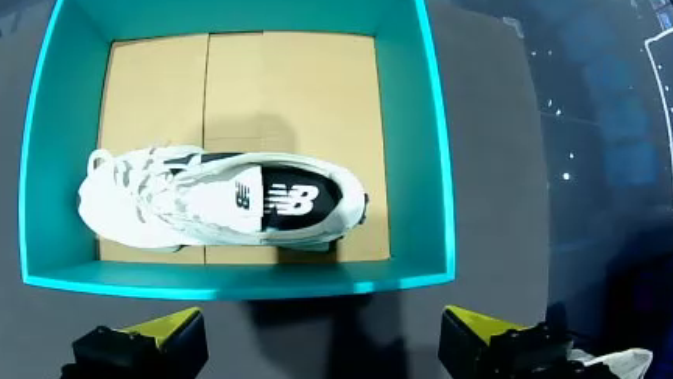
The span of the white sneaker near <169, 198> from edge to edge is 74 mm.
A string stretched from the insole near <301, 198> to the white sneaker near <169, 198> would measure 125 mm.
Of the white sneaker near <169, 198> and the insole near <301, 198>, the more distant from the viewpoint is the insole.
